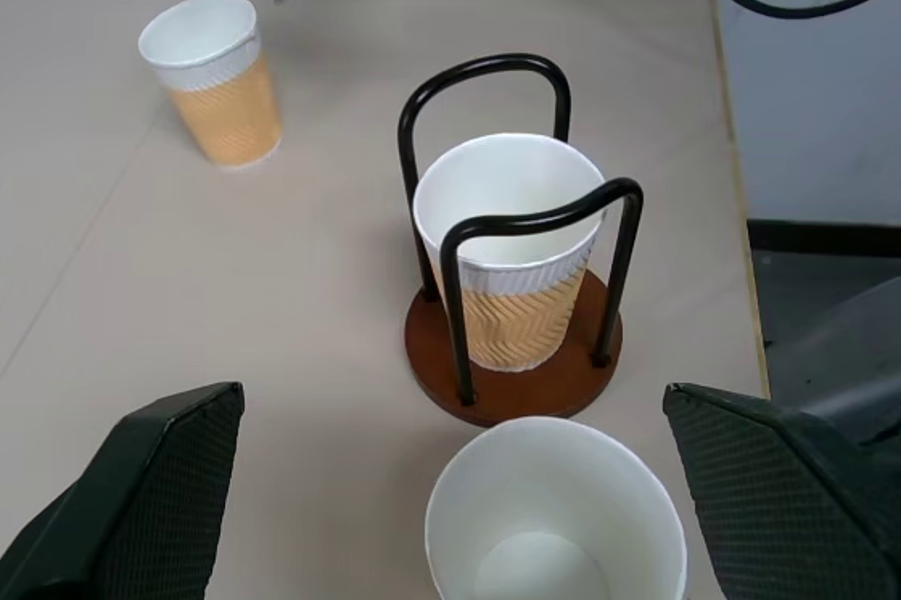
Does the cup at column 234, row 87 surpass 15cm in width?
no
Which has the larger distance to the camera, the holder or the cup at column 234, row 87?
cup
